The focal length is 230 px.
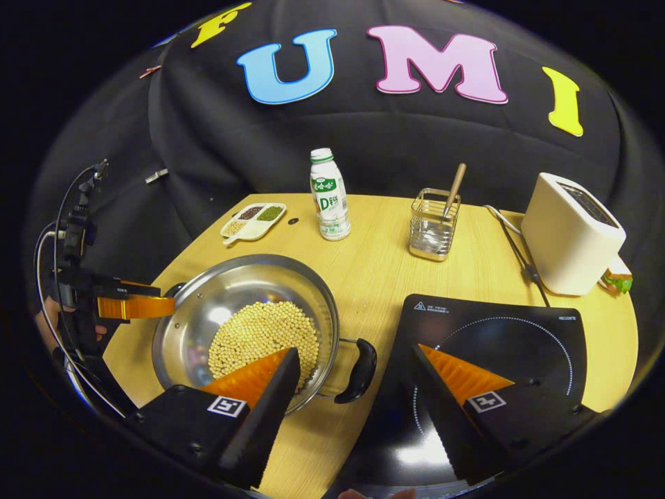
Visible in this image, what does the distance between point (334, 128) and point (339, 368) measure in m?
0.67

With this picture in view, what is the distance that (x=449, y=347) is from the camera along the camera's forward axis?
19.1 centimetres

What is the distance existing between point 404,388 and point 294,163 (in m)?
0.73

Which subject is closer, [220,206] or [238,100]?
[238,100]

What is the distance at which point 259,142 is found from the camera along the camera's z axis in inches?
25.35

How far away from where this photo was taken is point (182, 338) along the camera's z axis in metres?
0.25

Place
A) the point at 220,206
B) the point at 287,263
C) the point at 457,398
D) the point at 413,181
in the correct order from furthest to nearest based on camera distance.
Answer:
the point at 220,206
the point at 413,181
the point at 287,263
the point at 457,398

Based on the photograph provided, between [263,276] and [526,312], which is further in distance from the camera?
[263,276]

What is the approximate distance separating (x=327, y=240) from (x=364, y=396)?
342 mm

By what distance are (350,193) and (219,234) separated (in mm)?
443

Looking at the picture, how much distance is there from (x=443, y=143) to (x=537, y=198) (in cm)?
33.0

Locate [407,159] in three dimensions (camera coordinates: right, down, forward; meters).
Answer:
(0.217, -0.304, 0.586)

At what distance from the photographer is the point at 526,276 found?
0.28 m

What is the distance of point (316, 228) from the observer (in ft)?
1.70

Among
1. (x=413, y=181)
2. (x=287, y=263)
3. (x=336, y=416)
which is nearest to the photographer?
(x=336, y=416)

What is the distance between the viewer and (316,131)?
599mm

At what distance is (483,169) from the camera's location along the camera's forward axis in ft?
1.68

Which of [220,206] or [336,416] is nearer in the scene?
[336,416]

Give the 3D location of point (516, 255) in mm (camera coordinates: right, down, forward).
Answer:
(359, 11, 329)

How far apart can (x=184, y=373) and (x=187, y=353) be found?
0.04 metres

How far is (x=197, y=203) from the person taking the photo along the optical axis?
78.8cm

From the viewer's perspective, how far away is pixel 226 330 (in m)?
0.29

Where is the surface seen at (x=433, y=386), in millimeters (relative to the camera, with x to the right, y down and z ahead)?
(52, 83, 88)
